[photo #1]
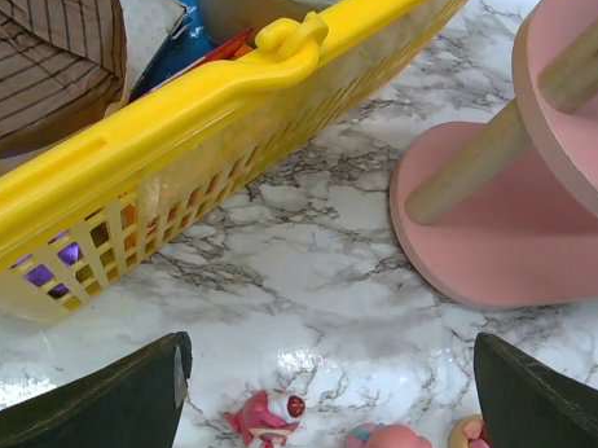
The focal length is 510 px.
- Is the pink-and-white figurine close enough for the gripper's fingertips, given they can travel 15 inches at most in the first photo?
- Yes
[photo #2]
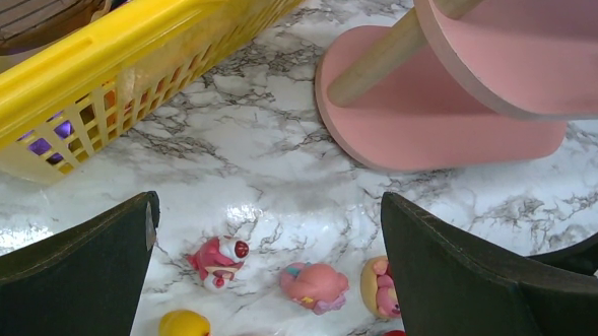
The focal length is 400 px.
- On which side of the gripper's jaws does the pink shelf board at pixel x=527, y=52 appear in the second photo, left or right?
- Right
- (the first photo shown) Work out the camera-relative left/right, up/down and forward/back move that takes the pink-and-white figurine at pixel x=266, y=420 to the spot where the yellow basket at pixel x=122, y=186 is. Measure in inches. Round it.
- Left 1 inch, then up 5 inches, then back 6 inches
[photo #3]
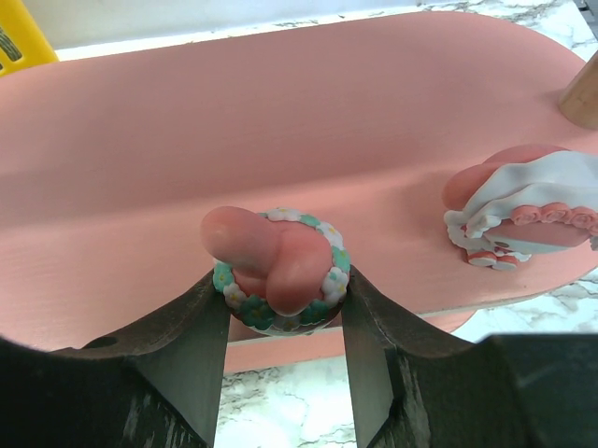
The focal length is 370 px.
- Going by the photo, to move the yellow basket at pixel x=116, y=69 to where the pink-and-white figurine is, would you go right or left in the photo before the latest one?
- Right
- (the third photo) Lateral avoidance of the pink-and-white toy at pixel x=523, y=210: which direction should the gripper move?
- Left
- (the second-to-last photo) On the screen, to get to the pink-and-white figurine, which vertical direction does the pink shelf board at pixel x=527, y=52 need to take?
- Down
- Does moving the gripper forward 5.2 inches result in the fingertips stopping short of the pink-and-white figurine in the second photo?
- No
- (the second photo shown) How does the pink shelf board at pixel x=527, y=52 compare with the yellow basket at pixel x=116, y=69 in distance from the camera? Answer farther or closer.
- Farther
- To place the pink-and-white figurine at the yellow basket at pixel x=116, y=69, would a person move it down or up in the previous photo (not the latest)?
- Up
